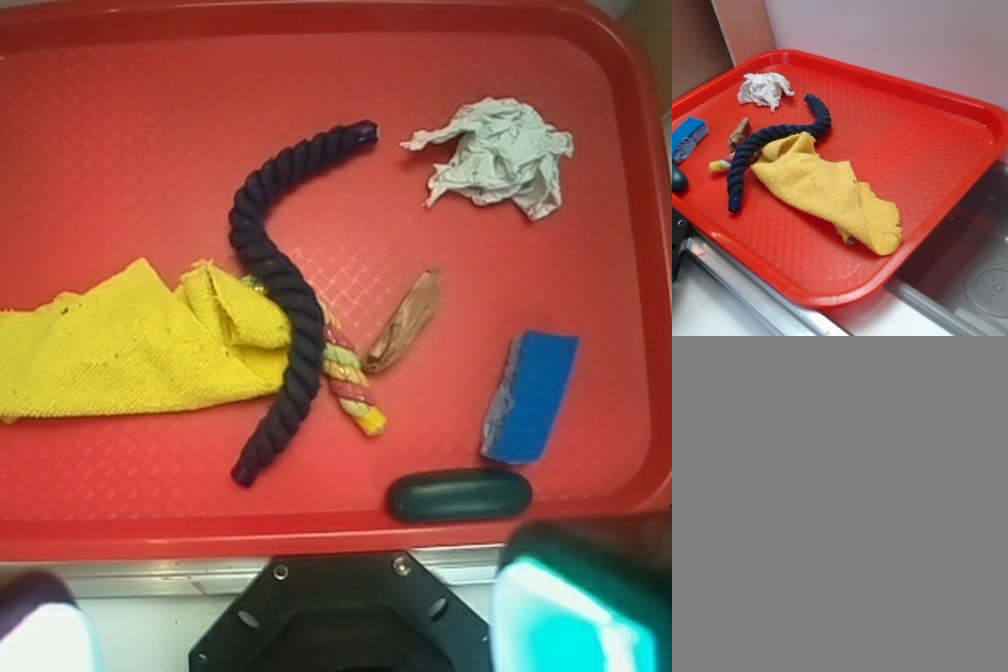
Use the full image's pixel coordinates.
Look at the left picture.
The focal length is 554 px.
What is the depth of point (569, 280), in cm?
30.1
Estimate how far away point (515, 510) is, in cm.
27.5
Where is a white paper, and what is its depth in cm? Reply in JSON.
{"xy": [497, 154], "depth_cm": 28.0}
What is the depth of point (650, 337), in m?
0.29
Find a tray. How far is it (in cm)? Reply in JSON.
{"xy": [78, 151], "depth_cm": 30.0}
